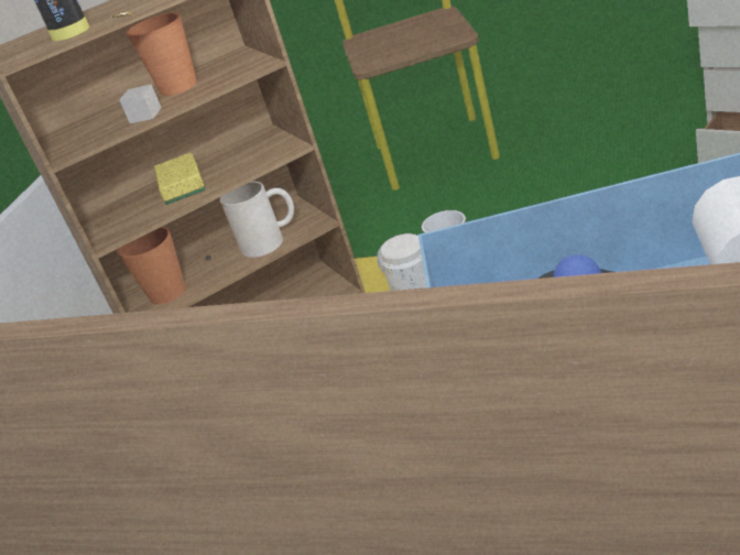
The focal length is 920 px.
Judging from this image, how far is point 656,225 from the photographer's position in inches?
56.24

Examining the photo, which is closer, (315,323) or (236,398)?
(315,323)

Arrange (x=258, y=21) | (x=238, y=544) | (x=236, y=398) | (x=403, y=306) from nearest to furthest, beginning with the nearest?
(x=403, y=306) → (x=236, y=398) → (x=238, y=544) → (x=258, y=21)

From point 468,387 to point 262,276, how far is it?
1209 mm

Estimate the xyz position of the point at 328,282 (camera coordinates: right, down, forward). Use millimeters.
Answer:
(-76, 9, 1694)

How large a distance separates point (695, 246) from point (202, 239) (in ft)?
2.73

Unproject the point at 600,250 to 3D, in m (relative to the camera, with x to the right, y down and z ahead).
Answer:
(0.366, -0.043, 1.449)

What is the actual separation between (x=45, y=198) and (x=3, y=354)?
1092 millimetres

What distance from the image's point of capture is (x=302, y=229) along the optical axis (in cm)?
157.6

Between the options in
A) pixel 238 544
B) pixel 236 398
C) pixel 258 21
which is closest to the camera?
pixel 236 398

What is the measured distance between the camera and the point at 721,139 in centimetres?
275.0

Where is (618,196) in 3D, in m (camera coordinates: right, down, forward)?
(0.380, -0.124, 1.398)

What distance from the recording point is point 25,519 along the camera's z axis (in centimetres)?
72.5

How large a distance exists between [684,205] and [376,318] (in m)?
1.02

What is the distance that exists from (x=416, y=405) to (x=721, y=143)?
248.4 cm

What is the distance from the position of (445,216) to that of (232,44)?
471 mm

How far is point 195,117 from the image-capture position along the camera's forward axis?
153.6cm

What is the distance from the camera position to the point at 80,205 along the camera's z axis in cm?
149.2

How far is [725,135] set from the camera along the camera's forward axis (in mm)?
2737

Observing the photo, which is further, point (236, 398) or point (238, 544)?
point (238, 544)

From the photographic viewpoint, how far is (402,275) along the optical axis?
151.4 centimetres

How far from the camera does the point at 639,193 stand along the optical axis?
4.582ft
